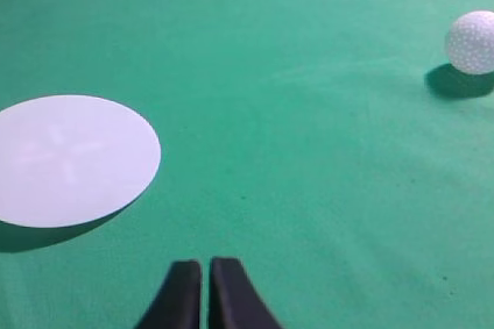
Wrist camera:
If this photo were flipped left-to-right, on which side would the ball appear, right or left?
Left

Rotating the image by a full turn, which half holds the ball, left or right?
Right

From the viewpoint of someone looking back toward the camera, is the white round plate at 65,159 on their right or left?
Right

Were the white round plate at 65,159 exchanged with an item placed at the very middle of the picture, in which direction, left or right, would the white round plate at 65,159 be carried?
Right

